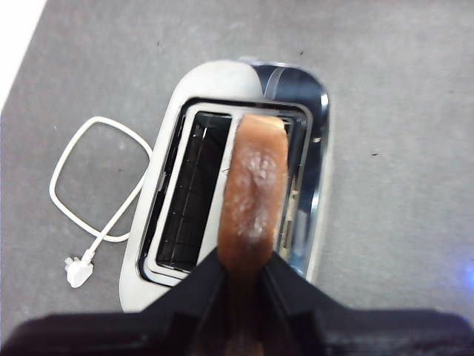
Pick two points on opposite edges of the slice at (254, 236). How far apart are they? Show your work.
Actual span ≈ 1.7 cm
Opposite edges: (218, 232), (275, 239)
Span in pixels = √((275 − 218)² + (239 − 232)²) = 57 px
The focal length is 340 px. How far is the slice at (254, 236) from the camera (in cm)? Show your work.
Depth = focal length × actual span ÷ span in pixels = 340 × 1.7 ÷ 57 = 10.1 cm
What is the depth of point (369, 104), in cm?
45.7
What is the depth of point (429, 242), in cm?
39.5
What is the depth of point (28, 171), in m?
0.578
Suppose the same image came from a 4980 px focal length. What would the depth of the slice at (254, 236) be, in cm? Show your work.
Depth = focal length × actual span ÷ span in pixels = 4980 × 1.7 ÷ 57 = 148.5 cm
